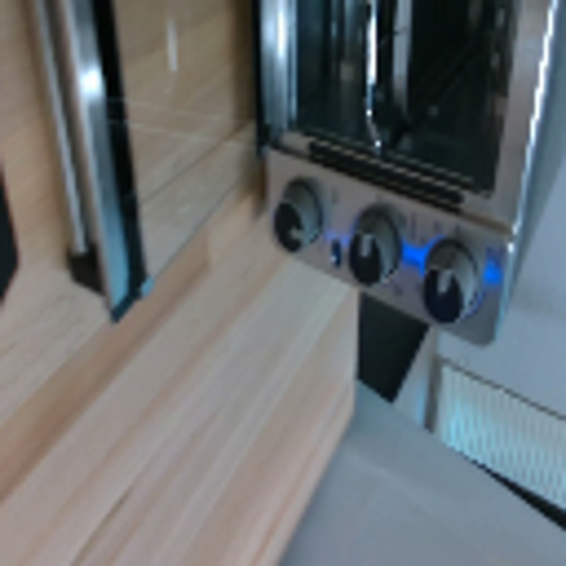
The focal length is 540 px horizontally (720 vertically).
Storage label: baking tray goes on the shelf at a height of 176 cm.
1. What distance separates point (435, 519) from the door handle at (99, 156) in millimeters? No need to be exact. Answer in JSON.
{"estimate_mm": 677}
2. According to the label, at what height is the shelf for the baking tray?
The shelf is at a height of 176 cm.
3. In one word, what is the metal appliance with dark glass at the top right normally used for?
Cooking
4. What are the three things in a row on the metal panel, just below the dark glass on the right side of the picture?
Control knobs
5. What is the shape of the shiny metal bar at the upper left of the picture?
It is long and straight.
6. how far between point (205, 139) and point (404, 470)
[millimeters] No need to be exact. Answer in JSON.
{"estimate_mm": 599}
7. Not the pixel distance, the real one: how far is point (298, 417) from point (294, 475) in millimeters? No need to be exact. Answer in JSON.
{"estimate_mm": 66}
